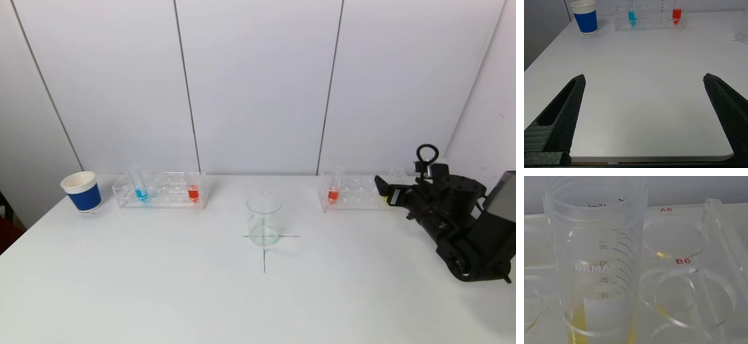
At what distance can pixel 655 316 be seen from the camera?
217 mm

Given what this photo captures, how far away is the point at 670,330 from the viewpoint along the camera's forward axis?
21.1 cm

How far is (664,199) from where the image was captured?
0.320 metres

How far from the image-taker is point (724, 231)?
17.3 centimetres

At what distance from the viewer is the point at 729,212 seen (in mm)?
310

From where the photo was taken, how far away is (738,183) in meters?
0.323

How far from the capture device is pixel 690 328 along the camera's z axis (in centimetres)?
21.2
